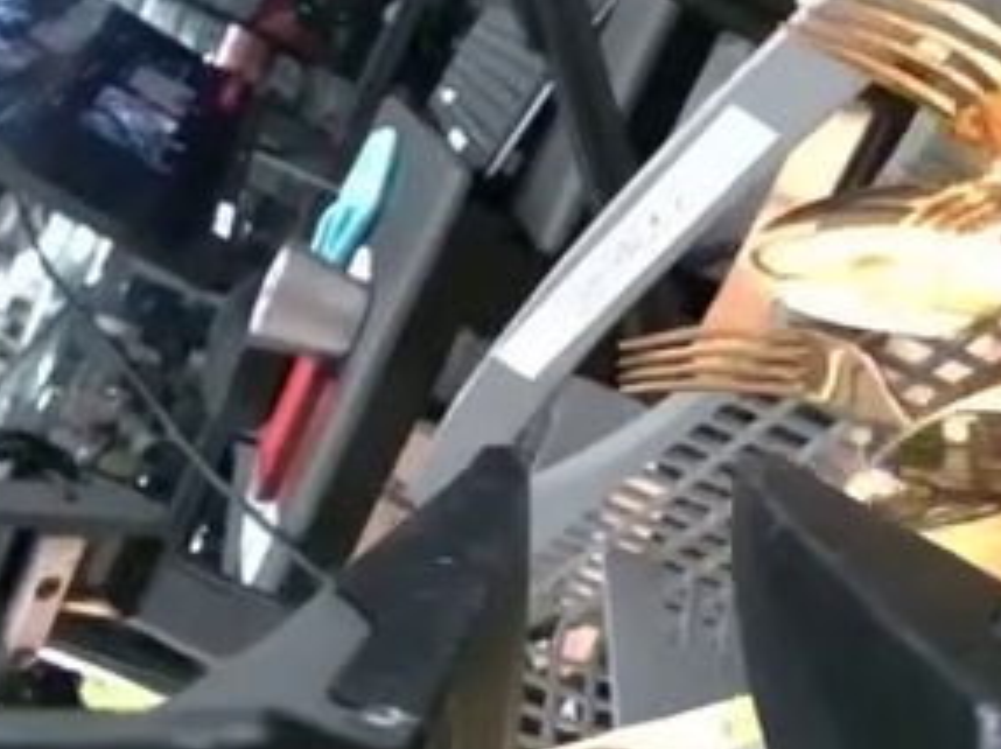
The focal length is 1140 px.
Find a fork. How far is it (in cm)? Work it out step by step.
Location: (894, 29)
Opposite edges: (939, 111), (993, 17)
Apparent size = √((993 − 939)² + (111 − 17)²) = 108 px
True size ≈ 1.8 cm
Depth = focal length × true size / apparent size = 1140 × 1.8 / 108 = 19.0 cm
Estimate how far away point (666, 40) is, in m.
0.81
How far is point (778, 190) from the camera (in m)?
0.25
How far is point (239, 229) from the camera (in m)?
0.89
